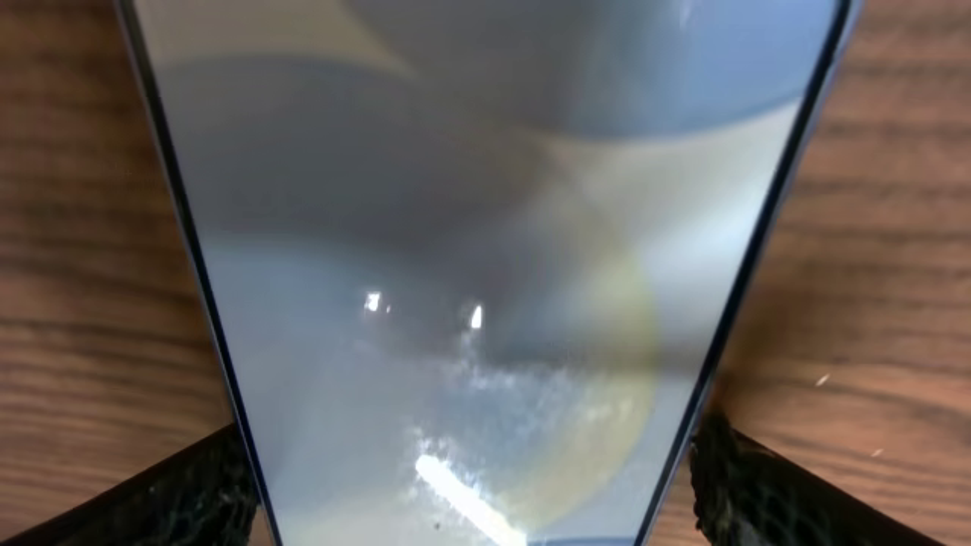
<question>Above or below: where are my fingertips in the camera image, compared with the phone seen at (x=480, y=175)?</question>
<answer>below</answer>
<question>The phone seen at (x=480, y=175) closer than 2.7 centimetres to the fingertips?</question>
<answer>no</answer>
